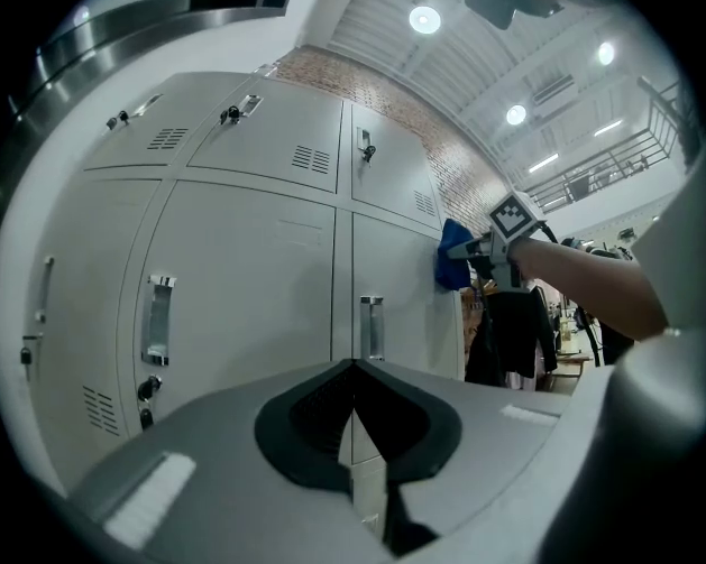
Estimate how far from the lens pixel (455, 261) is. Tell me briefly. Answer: Close to 326 mm.
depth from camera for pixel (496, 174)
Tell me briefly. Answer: Roughly 3274 mm.
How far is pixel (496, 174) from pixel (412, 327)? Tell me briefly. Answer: Somewhere around 5673 mm.
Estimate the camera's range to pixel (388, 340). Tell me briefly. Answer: The depth is 261 mm.
